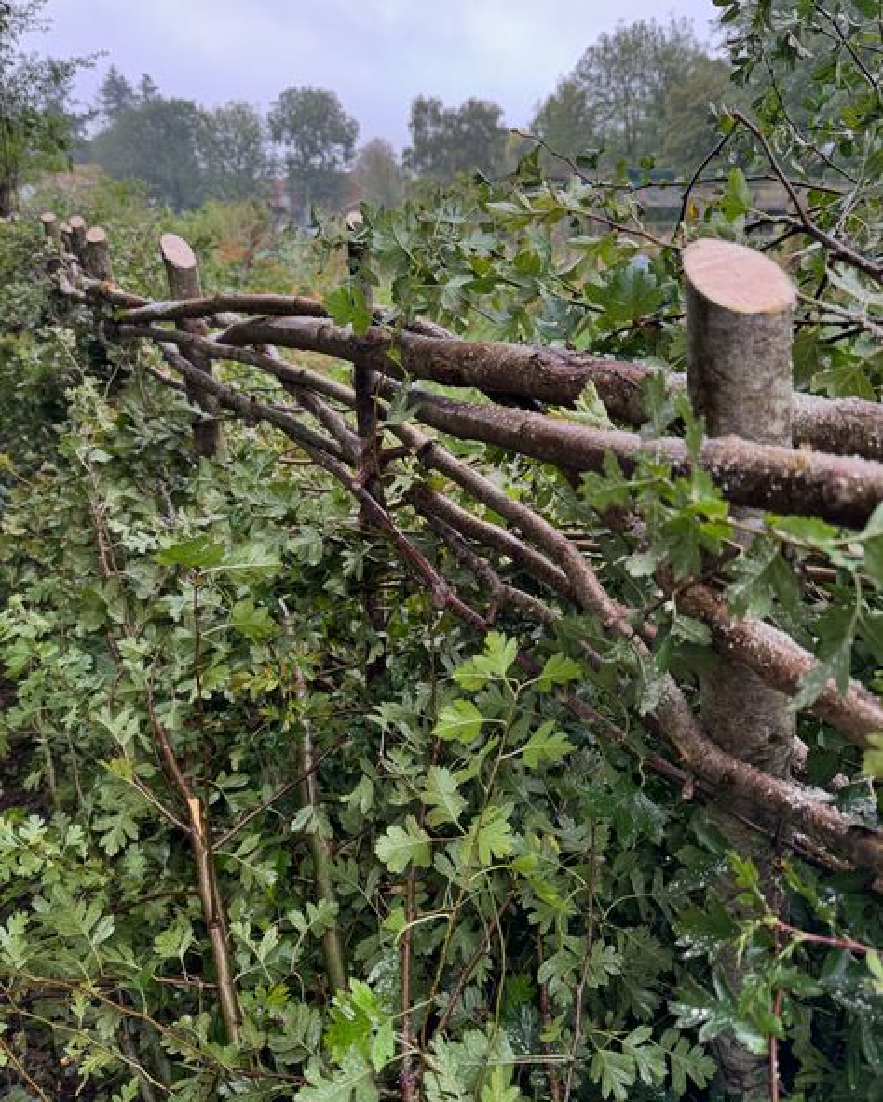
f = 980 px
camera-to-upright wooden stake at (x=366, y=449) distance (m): 1.6
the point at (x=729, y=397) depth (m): 1.4
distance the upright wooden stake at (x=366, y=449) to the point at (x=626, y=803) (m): 0.7
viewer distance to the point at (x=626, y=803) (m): 1.4
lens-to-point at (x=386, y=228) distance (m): 1.5
